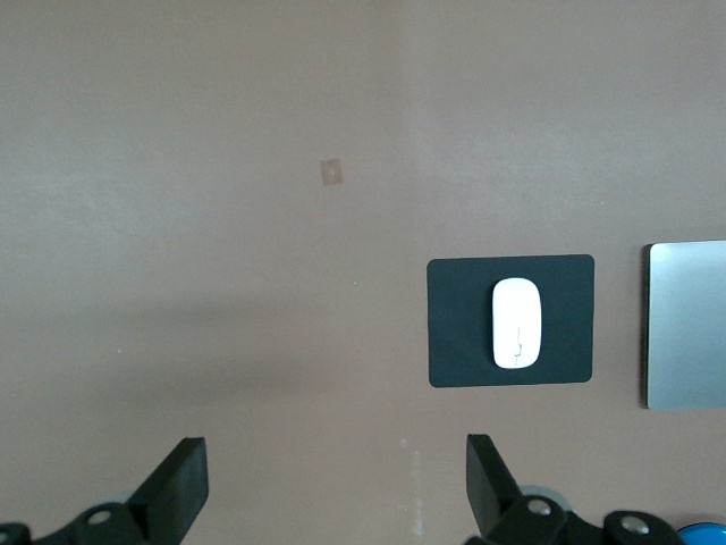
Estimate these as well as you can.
How wide do my fingers need to spread to hold the white mouse? In m, please.
=> About 0.058 metres
How long is the white mouse at its longest point? In m, please.
=> About 0.110 metres
camera to the white mouse distance pls
In m, please.
=> About 0.530 metres
